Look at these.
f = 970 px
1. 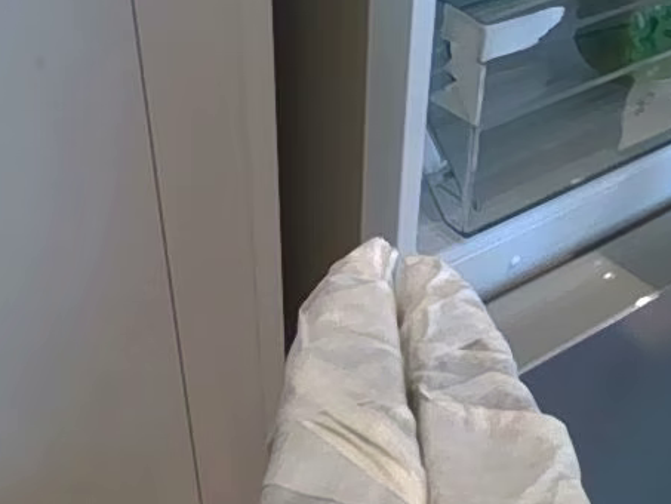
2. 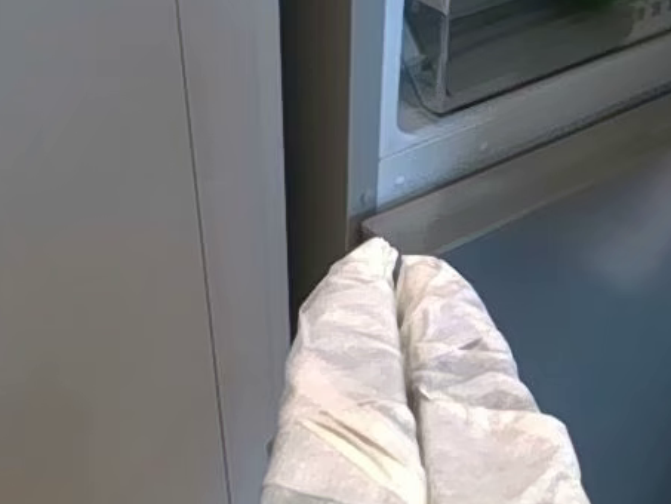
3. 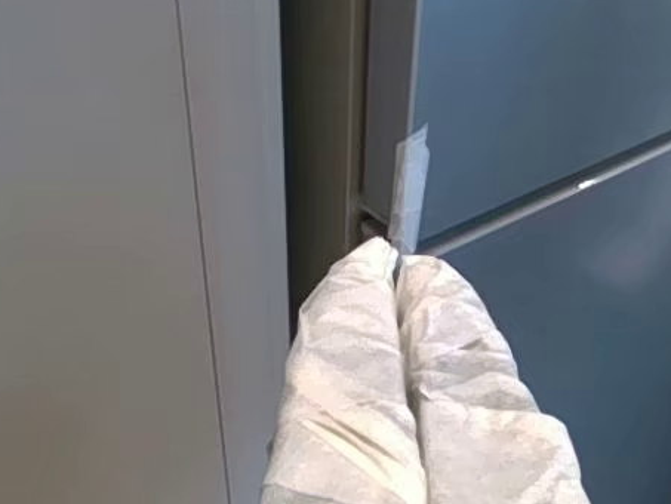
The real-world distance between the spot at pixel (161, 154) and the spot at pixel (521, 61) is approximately 23.5 centimeters.
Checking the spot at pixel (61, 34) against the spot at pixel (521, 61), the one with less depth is the spot at pixel (61, 34).
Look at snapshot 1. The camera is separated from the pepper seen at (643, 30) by 62.7 centimeters.
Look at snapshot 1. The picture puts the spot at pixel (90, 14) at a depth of 40.8 centimeters.
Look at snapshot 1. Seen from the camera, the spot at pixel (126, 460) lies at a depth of 56.1 centimeters.
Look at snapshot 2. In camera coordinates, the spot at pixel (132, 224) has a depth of 63.0 centimeters.
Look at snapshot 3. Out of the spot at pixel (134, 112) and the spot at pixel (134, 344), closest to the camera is the spot at pixel (134, 112).
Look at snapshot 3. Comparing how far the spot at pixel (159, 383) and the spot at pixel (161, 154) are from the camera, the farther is the spot at pixel (159, 383).
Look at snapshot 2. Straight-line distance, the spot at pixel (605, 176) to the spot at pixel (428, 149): 14.9 centimeters.
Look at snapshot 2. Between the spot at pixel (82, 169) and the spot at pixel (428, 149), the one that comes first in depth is the spot at pixel (82, 169).
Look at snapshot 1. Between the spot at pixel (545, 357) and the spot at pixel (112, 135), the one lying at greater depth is the spot at pixel (545, 357).
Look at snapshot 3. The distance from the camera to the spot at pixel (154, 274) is 66.1 centimeters.
